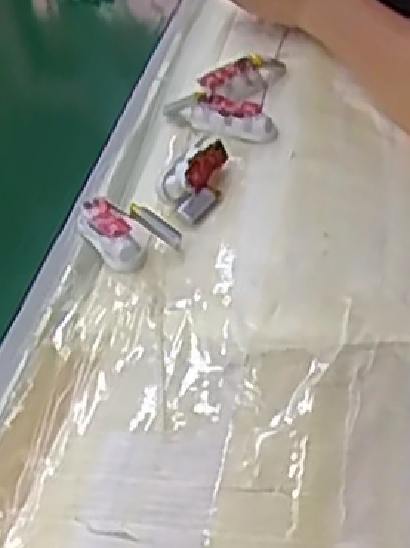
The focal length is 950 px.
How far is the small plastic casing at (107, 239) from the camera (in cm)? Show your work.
Opposite edges: (83, 201), (137, 268)
Physical span ≈ 5.0 cm
Apparent span = √((137 − 83)² + (268 − 201)²) = 86 px
Distance from the camera = focal length × physical span / apparent span = 950 × 5.0 / 86 = 55.2 cm
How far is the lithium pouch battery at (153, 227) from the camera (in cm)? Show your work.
Opposite edges: (130, 205), (181, 243)
Physical span ≈ 3.7 cm
Apparent span = √((181 − 130)² + (243 − 205)²) = 64 px
Distance from the camera = focal length × physical span / apparent span = 950 × 3.7 / 64 = 54.9 cm
